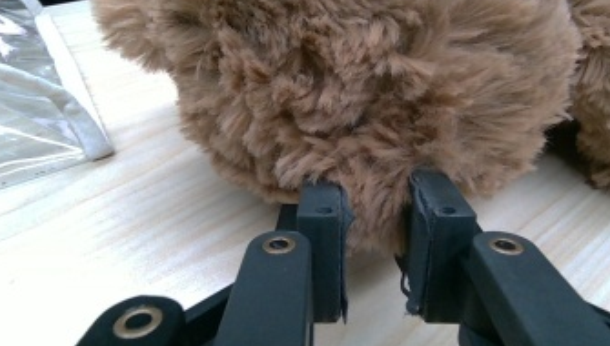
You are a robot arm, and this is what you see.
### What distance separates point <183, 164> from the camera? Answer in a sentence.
I'd estimate 0.188 m.

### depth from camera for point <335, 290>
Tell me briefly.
Depth: 0.079 m.

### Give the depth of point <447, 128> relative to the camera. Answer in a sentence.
The camera is 0.089 m from point <447, 128>.

